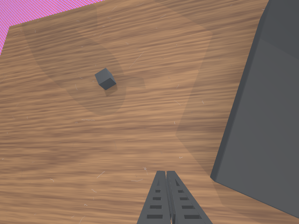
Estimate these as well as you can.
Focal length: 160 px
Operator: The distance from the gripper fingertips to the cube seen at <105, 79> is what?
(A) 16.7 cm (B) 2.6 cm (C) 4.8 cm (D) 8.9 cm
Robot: A
